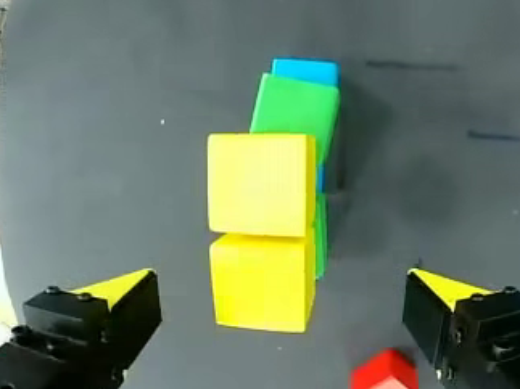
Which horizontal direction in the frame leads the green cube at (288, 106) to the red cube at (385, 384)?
right
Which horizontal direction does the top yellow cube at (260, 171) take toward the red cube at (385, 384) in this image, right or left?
right
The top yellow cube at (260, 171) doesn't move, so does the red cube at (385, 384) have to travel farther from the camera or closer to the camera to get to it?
closer
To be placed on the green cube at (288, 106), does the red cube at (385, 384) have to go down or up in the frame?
up
